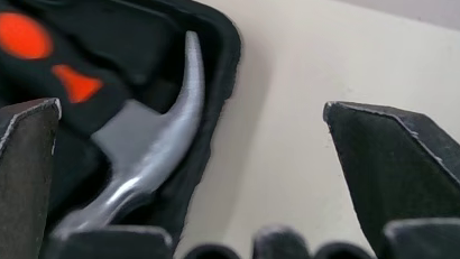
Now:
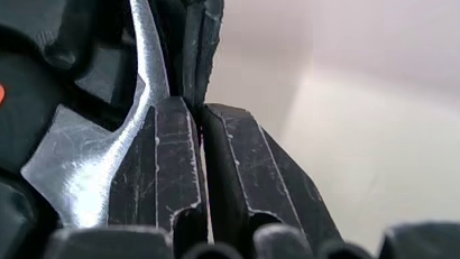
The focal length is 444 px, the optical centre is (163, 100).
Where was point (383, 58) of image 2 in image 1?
[402, 7]
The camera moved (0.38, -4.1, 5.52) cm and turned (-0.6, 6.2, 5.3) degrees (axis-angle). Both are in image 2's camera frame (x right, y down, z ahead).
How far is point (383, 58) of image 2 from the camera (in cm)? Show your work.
Match in image 1: (402, 7)
Lens distortion: small
Corrected for the turn = (402, 7) rotated by (0.6, -6.2, -5.3) degrees = (335, -12)
Parallax in y = -12 - 58 = -70 px
Pixels from centre = -12 - 100 = -112 px
Depth = (focal length * move down - pixels from centre * move ahead) / parallax = (444 * (-4.1) - (-112) * 5.52) / (-70) = (-1820.4 - (-618.24)) / (-70) = -1202.16 / (-70) = 17.2 cm
